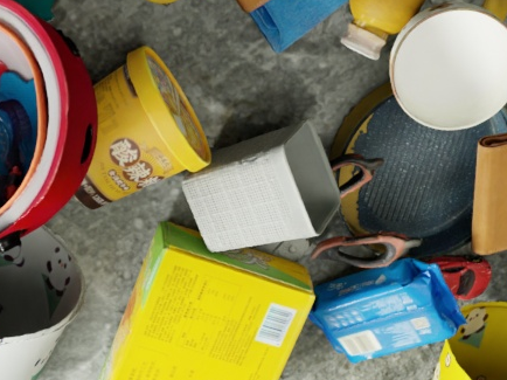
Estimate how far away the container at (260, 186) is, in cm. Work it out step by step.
Endpoints: (193, 218), (332, 170)
True size ≈ 13.6 cm
Apparent size = √((332 - 193)² + (218 - 170)²) = 147 px
Focal length ≈ 1070 px
Distance = focal length · true size / apparent size = 1070 · 13.6 / 147 = 99.0 cm
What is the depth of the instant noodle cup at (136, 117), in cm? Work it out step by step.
Endpoints: (76, 196), (210, 146)
True size ≈ 12.6 cm
Apparent size = √((210 - 76)² + (196 - 146)²) = 143 px
Distance = focal length · true size / apparent size = 1070 · 12.6 / 143 = 94.3 cm
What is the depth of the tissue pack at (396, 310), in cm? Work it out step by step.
Endpoints: (319, 327), (451, 290)
True size ≈ 14.2 cm
Apparent size = √((451 - 319)² + (327 - 290)²) = 137 px
Distance = focal length · true size / apparent size = 1070 · 14.2 / 137 = 110.9 cm
